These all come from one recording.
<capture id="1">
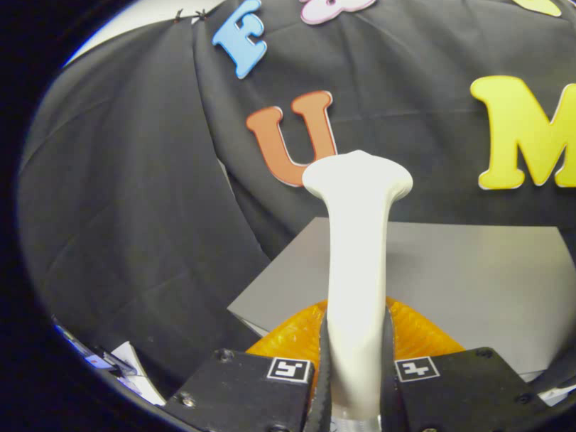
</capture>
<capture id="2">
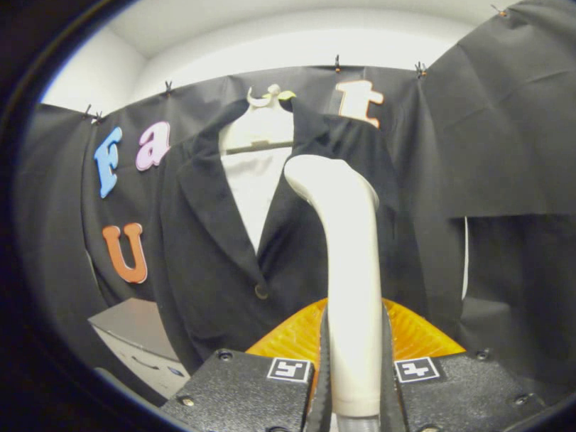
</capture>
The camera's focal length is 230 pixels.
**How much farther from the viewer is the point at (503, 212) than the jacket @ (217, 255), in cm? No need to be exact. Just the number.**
10

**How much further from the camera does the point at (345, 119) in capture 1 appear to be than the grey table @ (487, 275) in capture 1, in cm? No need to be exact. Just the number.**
31

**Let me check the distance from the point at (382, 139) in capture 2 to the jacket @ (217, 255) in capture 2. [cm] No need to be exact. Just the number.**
33

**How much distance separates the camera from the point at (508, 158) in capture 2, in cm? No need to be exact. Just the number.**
37

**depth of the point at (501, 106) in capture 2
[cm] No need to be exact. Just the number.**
34

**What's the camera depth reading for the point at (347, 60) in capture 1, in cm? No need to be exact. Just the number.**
41

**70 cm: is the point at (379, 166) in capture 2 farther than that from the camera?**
no

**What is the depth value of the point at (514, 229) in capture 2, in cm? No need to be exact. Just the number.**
43

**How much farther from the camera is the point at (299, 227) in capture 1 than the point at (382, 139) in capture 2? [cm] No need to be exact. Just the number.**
43

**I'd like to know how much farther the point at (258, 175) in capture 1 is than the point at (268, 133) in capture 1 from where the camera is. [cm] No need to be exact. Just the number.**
10

